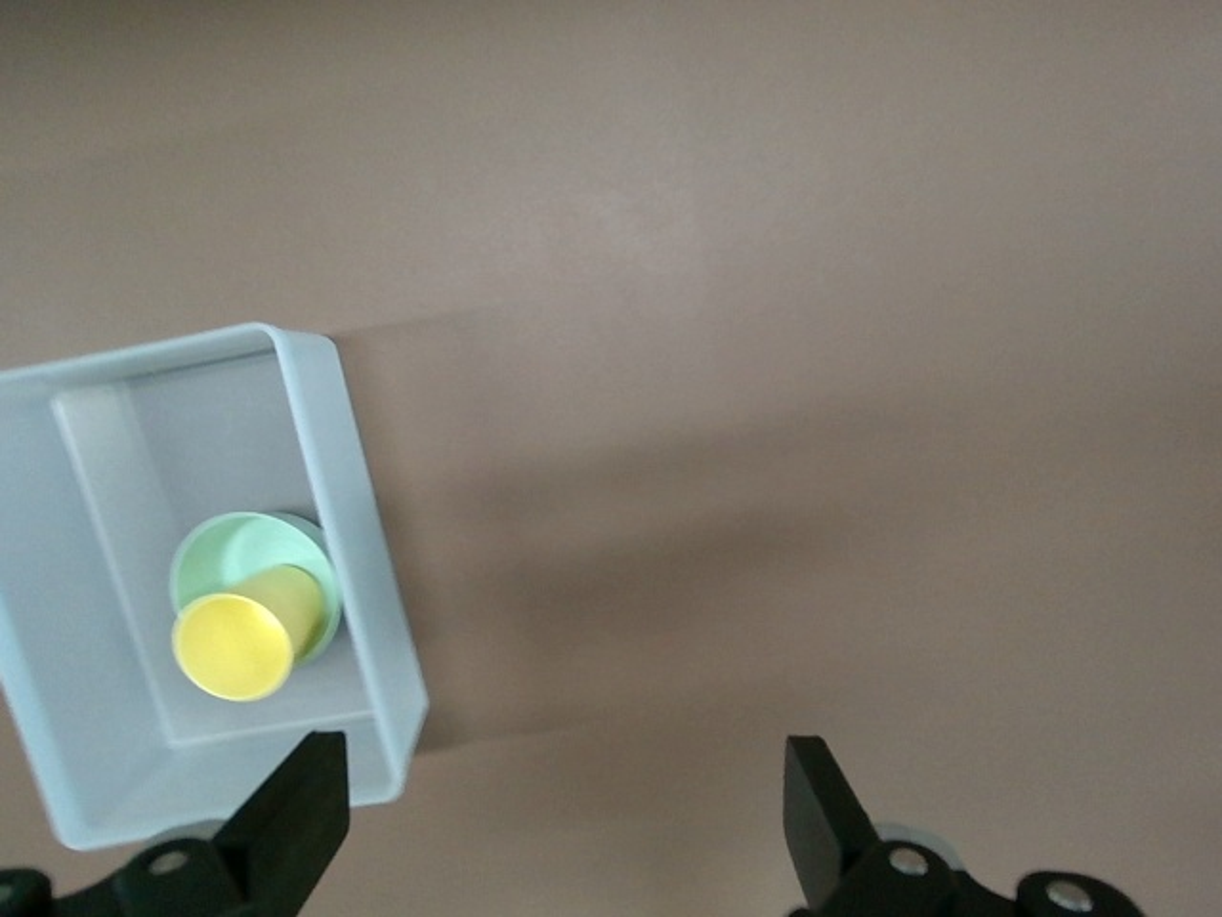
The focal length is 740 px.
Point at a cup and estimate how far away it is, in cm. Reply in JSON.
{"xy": [237, 639], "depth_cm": 47.0}
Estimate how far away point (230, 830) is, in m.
0.116
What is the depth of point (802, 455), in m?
0.545
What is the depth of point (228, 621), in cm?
46.8
